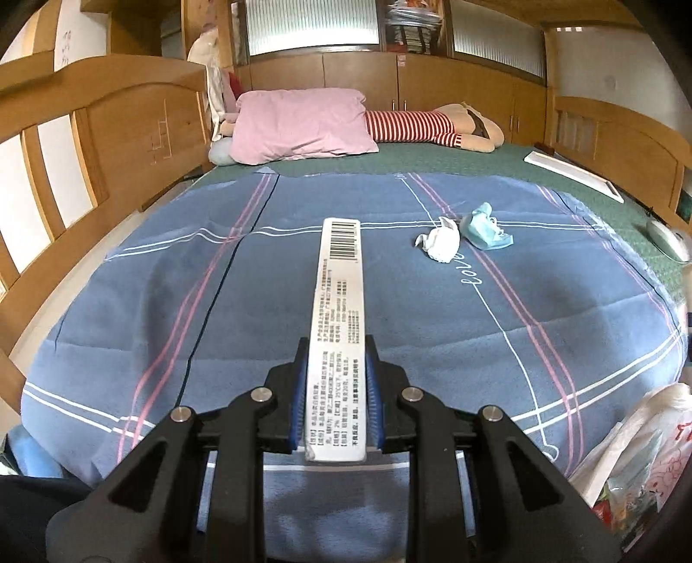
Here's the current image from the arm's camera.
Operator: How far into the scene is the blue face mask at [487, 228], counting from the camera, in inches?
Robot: The depth is 10.9 inches.
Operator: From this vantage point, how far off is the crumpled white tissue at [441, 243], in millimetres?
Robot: About 290 millimetres.
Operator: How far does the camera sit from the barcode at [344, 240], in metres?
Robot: Looks like 0.151 metres.
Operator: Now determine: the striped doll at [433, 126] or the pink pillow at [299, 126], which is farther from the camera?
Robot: It would be the striped doll.
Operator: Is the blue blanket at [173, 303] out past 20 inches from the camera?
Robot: Nope
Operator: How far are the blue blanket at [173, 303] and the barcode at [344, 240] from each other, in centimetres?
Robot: Roughly 22.7 centimetres in a straight line.
